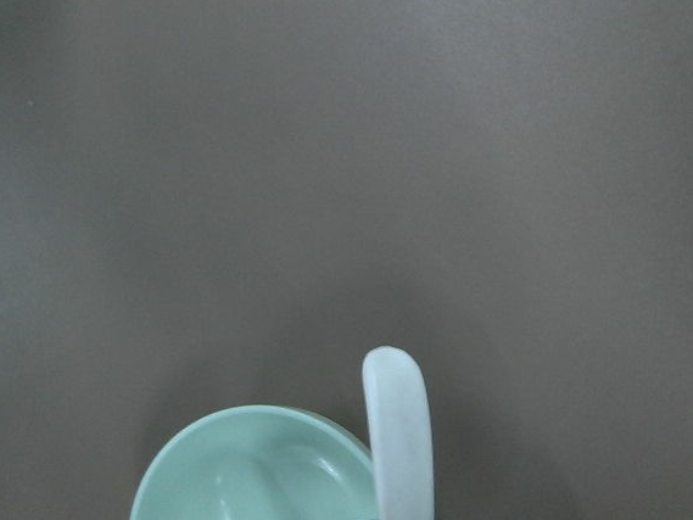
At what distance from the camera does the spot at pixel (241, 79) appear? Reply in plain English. It's roughly 0.326 m from the lens.
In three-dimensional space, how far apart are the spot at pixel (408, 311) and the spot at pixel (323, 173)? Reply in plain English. It comes to 0.089 m.
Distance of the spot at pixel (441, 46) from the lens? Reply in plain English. About 0.297 m from the camera.
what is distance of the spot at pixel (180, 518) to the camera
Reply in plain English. I'd estimate 0.288 m.
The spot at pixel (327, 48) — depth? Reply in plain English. Roughly 0.313 m.
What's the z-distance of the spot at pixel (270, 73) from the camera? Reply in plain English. About 0.321 m from the camera.
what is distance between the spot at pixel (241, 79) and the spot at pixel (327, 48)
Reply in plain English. Just about 0.053 m.
